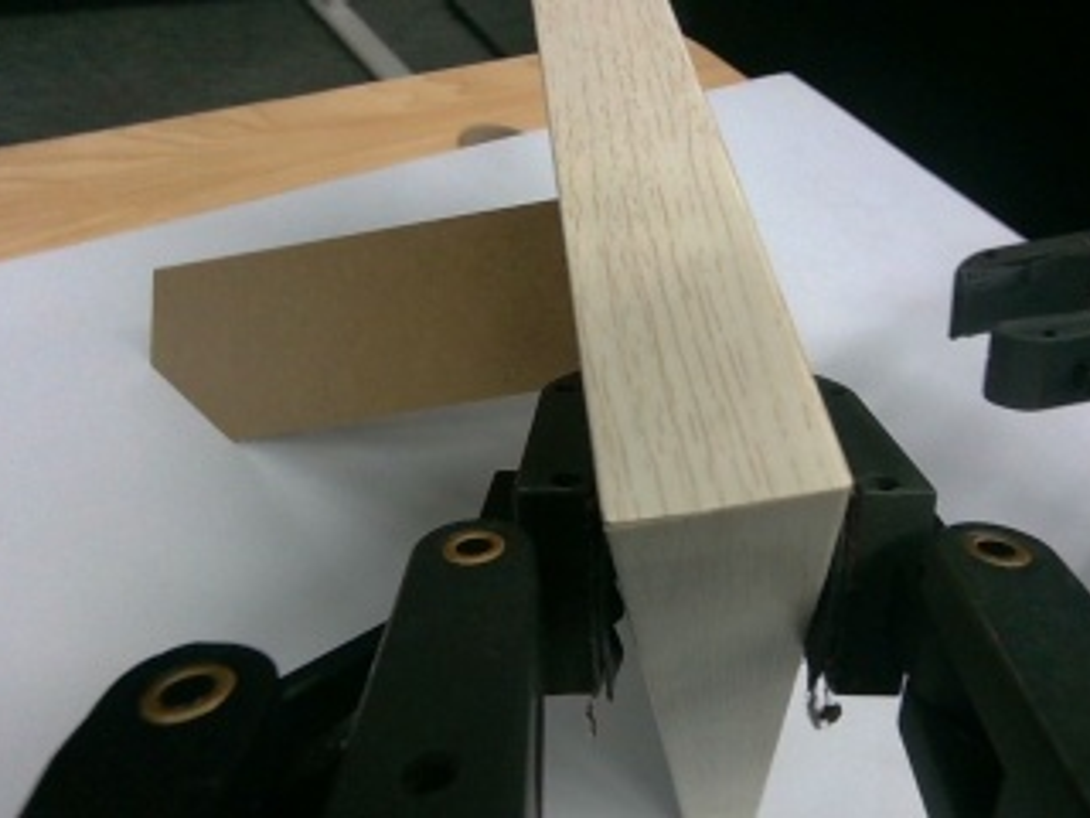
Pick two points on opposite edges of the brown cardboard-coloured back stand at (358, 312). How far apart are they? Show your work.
Actual size ≈ 5.8 cm
Edge pixels: (345, 235), (377, 416)
Size in pixels = sqrt((377 - 345)^2 + (416 - 235)^2) = 184 px
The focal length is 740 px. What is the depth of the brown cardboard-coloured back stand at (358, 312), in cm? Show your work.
Distance from the camera = focal length * actual size / size in pixels = 740 * 5.8 / 184 = 23.3 cm
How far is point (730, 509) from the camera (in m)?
0.063
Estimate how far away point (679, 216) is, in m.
0.086
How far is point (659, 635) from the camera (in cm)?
7.9
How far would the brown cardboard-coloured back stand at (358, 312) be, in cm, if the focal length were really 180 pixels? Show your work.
Distance from the camera = focal length * actual size / size in pixels = 180 * 5.8 / 184 = 5.7 cm
